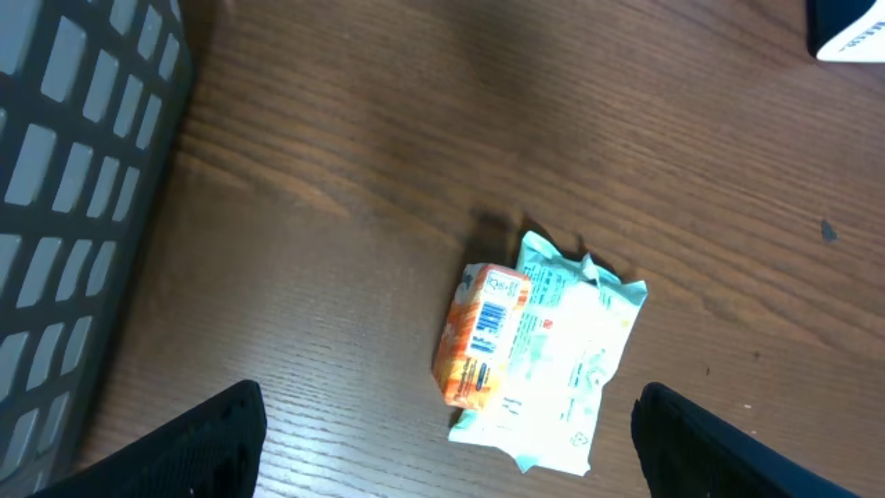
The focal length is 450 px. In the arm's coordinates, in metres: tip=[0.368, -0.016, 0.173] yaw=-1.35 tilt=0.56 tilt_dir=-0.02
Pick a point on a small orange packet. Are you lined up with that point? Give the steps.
Small orange packet: pixel (492, 292)
Spot straight below the gripper: (398, 329)
Offset right in the image ~ 0.045 m
Offset up in the image ~ 0.023 m
Image right, in the arm's axes = (cos(yaw), sin(yaw)) = (cos(-1.35), sin(-1.35)) = (0.219, -0.976)
Image up, in the arm's axes = (-sin(yaw), cos(yaw)) = (0.976, 0.219)
Move = offset right * image right + offset up * image up = 0.045 * (0.219, -0.976) + 0.023 * (0.976, 0.219) = (0.032, -0.039) m
Target = tip + move = (0.368, -0.016) + (0.032, -0.039) = (0.400, -0.055) m
Length of the move = sqrt(0.032**2 + (-0.039)**2) = 0.050 m
Lined up (within 0.02 m)? 0.050 >= 0.02, so no
